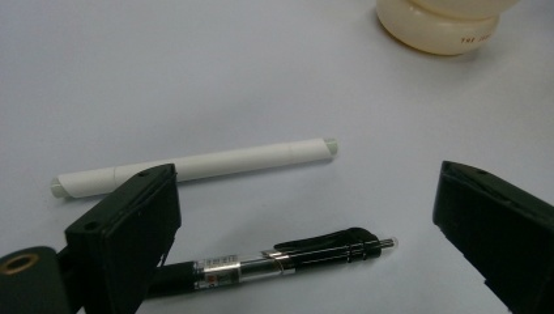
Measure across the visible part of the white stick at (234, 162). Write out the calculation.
True size ≈ 14.9 cm
Edges: (51, 189), (338, 147)
Size in the image = √((338 - 51)² + (189 - 147)²) = 290 px
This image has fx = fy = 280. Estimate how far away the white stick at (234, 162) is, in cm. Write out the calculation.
Depth = focal length · true size / size in the image = 280 · 14.9 / 290 = 14.4 cm
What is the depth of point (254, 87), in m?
0.200
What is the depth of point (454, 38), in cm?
22.0
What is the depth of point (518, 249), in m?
0.064
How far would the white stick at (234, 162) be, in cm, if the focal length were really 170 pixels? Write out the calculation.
Depth = focal length · true size / size in the image = 170 · 14.9 / 290 = 8.7 cm
